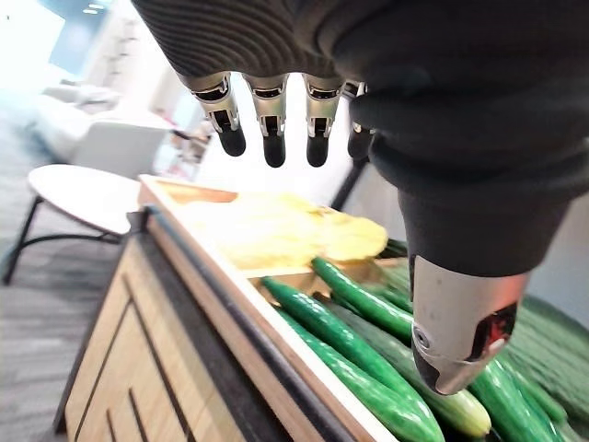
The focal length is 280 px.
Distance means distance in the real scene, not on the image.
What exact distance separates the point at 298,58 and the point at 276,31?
14 millimetres

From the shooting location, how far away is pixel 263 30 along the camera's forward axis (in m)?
0.073

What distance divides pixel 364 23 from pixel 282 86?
96mm

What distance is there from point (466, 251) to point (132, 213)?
43.4cm

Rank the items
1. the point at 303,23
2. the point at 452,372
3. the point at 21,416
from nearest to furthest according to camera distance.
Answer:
the point at 303,23, the point at 452,372, the point at 21,416

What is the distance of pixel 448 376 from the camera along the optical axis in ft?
0.285

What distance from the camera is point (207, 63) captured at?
0.088 m

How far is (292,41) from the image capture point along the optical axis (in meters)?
0.079

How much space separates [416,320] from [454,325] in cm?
1.2

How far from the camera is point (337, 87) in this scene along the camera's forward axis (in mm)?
136

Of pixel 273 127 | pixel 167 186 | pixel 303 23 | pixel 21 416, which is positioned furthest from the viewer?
pixel 21 416

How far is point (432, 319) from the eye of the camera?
7.6cm

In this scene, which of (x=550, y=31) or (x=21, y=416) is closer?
(x=550, y=31)

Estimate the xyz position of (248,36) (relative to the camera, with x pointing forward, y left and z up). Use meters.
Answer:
(0.076, 0.015, 0.052)

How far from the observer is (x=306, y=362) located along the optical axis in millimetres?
184

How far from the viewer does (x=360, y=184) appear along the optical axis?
85.7 cm

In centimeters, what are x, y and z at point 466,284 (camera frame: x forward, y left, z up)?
(6.4, -3.8, -1.3)

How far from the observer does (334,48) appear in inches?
2.41

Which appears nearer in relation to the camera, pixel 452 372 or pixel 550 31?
pixel 550 31

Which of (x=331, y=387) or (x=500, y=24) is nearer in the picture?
(x=500, y=24)

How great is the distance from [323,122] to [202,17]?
0.101m

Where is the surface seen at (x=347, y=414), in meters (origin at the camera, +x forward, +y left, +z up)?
(0.161, -0.026, -0.109)

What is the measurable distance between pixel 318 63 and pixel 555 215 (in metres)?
0.077
